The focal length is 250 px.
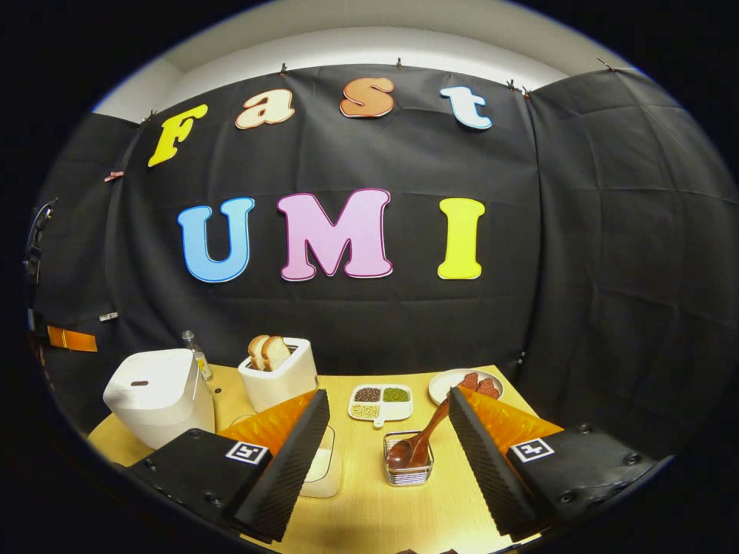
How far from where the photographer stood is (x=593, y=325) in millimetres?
568

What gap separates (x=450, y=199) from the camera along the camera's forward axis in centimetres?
75.3

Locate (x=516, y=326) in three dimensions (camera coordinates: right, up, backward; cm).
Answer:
(57.7, -22.1, -82.9)

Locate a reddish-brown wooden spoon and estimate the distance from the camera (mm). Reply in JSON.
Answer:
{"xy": [420, 441], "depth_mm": 296}

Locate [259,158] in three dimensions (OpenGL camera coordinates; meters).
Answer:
(-0.387, 0.462, -0.695)

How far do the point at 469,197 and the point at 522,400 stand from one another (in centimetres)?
73.1

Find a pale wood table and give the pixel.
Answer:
[365, 501]

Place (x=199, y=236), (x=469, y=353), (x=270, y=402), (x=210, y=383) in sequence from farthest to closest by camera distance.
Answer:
(x=469, y=353), (x=199, y=236), (x=210, y=383), (x=270, y=402)

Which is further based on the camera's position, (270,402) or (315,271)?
(315,271)

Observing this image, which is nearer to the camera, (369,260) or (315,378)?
(315,378)

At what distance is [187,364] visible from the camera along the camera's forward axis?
15.98 inches

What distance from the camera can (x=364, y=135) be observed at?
2.328ft

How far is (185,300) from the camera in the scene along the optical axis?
71.9 centimetres

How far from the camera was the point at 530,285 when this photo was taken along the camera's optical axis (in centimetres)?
80.8

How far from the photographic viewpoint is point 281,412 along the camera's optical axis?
108 millimetres

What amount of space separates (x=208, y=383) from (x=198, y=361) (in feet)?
0.30

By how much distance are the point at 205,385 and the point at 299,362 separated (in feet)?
0.89

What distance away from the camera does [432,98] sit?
69.8cm

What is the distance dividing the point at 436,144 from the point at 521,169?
36.3cm
